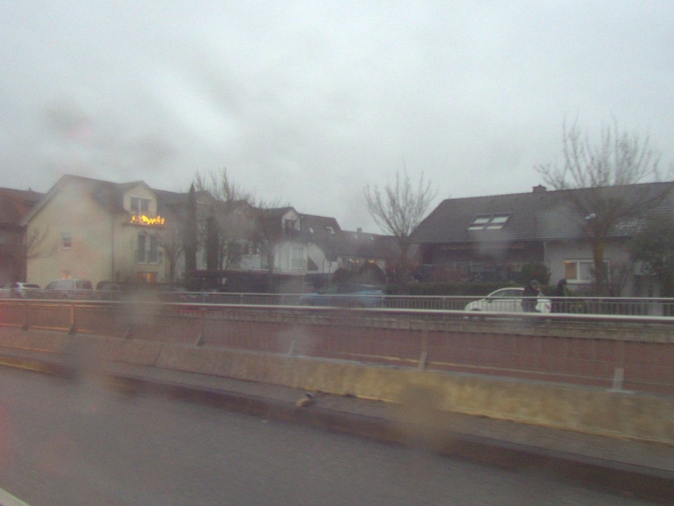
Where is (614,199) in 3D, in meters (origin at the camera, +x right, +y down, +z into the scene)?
(6.59, -1.21, 13.25)

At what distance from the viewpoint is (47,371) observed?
9.50 meters

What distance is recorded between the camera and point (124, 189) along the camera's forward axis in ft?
136

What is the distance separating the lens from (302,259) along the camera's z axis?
2234 inches

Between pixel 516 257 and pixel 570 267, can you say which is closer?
pixel 570 267

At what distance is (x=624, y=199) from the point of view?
13.7 meters

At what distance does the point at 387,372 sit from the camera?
52.4 feet

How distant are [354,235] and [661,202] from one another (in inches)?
2452

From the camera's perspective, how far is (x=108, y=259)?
39747 mm

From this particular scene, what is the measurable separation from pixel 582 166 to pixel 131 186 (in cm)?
3447

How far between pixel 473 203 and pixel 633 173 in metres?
27.8

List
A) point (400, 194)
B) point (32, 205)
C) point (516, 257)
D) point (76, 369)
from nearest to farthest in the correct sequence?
1. point (76, 369)
2. point (400, 194)
3. point (516, 257)
4. point (32, 205)

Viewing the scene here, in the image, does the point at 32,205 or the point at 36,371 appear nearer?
the point at 36,371

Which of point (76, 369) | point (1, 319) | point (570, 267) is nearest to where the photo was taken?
point (1, 319)

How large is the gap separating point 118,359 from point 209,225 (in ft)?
94.6

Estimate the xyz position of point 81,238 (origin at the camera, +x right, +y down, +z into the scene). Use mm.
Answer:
(-19250, -1051, 41350)

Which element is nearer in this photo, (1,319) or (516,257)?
(1,319)

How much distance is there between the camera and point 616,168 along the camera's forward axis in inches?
624

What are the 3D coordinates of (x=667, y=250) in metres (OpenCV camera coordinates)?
(15.61, -0.11, 26.28)

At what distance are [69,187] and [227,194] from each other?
44.5 ft

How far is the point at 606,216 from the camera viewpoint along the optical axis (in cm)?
1381

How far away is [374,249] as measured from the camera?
75472 mm

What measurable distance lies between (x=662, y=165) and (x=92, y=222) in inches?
1473
